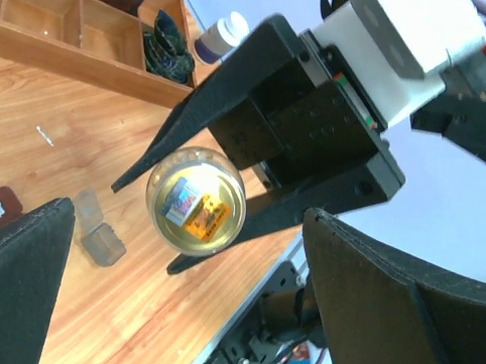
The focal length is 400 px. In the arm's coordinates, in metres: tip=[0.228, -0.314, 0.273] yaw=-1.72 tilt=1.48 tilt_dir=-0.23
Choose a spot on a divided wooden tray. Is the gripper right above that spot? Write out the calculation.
Divided wooden tray: at (17, 7)
Going straight down, the gripper lands at: (160, 227)
Offset right in the picture ≈ -0.070 m
Offset up in the picture ≈ 0.329 m
Picture right, in the arm's axes = (cos(yaw), sin(yaw)) = (cos(-1.72), sin(-1.72)) = (-0.149, -0.989)
Picture up, in the arm's axes = (-sin(yaw), cos(yaw)) = (0.989, -0.149)
Move = offset right * picture right + offset up * picture up = -0.070 * (-0.149, -0.989) + 0.329 * (0.989, -0.149) = (0.336, 0.020) m
Goal = tip + move = (0.228, -0.314) + (0.336, 0.020) = (0.564, -0.294) m
Distance to move = sqrt(0.336^2 + 0.020^2) = 0.337 m
Lined up (within 0.02 m)? 0.337 >= 0.02, so no
